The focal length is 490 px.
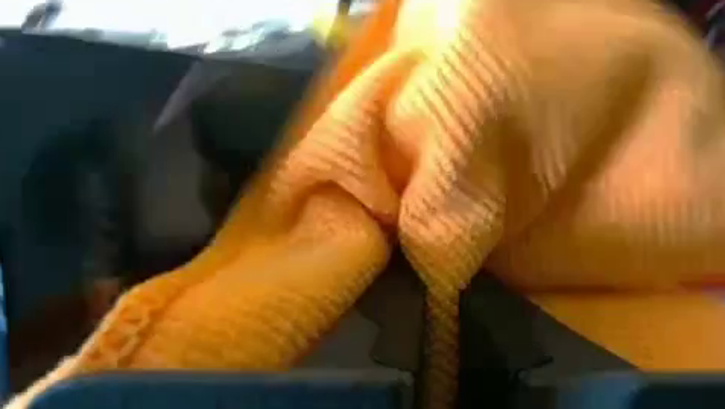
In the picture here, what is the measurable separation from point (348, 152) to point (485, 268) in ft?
0.110

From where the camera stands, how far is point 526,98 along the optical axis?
0.089 meters

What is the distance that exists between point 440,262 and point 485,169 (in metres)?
0.019

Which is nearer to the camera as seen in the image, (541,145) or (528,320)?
(528,320)

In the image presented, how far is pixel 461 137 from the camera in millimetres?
85

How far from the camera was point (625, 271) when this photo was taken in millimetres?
96

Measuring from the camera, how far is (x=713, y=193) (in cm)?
9.7

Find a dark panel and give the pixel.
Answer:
[69, 193]

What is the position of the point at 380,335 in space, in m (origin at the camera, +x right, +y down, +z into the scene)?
(0.003, 0.017, 0.067)

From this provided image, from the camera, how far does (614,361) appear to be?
0.060 m

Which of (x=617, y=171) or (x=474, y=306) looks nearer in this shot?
(x=474, y=306)

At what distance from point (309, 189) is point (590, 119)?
57 mm

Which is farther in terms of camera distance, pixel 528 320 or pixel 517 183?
pixel 517 183

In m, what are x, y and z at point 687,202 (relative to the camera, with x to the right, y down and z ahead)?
(0.065, 0.000, 0.095)

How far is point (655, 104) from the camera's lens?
3.88 inches

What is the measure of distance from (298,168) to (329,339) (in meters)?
0.040

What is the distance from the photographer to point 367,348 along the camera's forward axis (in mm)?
63

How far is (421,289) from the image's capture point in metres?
0.083
